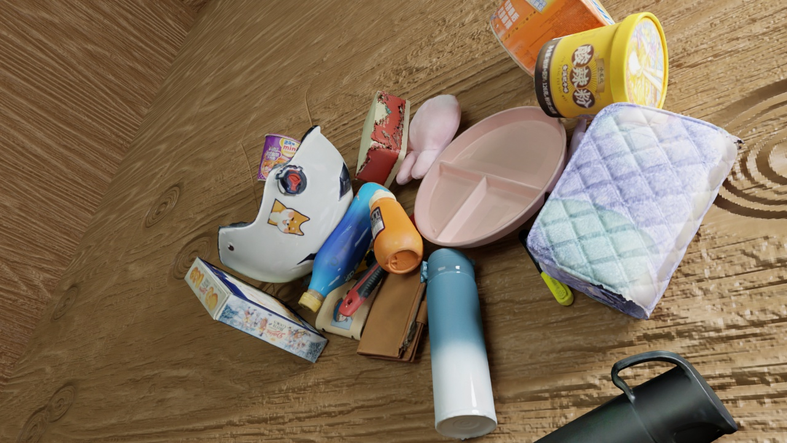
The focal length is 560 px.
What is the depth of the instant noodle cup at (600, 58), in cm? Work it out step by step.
Edges: (535, 65), (668, 65)
Real span across the view ≈ 15.2 cm
Apparent span = 668 - 535 = 133 px
Distance = focal length · real span / apparent span = 560 · 15.2 / 133 = 64.0 cm
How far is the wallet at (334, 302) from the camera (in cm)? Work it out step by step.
Edges: (355, 280), (336, 334)
Real span across the view ≈ 8.7 cm
Apparent span = √((355 - 336)² + (334 - 280)²) = 57 px
Distance = focal length · real span / apparent span = 560 · 8.7 / 57 = 85.5 cm
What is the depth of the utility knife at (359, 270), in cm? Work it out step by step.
Edges: (302, 287), (373, 257)
Real span across the view ≈ 12.6 cm
Apparent span = √((373 - 302)² + (287 - 257)²) = 77 px
Distance = focal length · real span / apparent span = 560 · 12.6 / 77 = 91.6 cm
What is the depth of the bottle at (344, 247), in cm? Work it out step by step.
Edges: (384, 186), (307, 309)
Real span across the view ≈ 22.0 cm
Apparent span = √((384 - 307)² + (309 - 186)²) = 145 px
Distance = focal length · real span / apparent span = 560 · 22.0 / 145 = 85.0 cm
